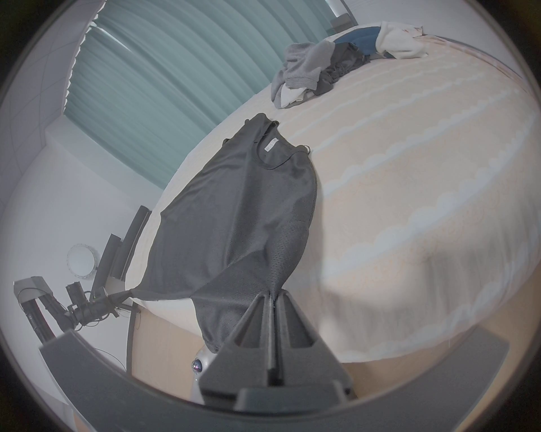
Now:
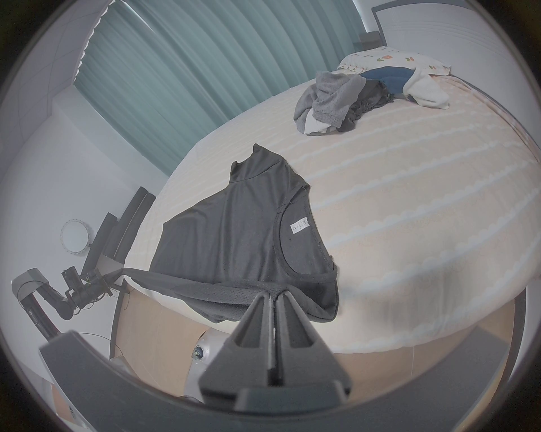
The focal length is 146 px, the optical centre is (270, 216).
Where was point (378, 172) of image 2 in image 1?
[365, 111]
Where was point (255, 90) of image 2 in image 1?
[238, 92]
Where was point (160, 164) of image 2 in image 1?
[157, 181]
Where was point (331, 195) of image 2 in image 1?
[314, 146]
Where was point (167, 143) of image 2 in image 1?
[161, 158]
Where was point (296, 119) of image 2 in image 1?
[273, 99]
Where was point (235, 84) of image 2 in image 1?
[217, 90]
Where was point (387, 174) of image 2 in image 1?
[375, 111]
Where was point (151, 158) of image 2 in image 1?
[148, 176]
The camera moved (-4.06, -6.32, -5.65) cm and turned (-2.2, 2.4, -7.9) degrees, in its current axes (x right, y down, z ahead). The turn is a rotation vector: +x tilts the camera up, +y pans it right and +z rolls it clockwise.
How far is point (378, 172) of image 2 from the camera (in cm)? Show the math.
Same point in image 1: (365, 111)
Lens distortion: too large to triangulate
Depth ≈ 22.5 cm
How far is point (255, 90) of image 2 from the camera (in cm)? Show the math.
Same point in image 1: (238, 92)
Lens distortion: too large to triangulate
Depth ≈ 114.3 cm
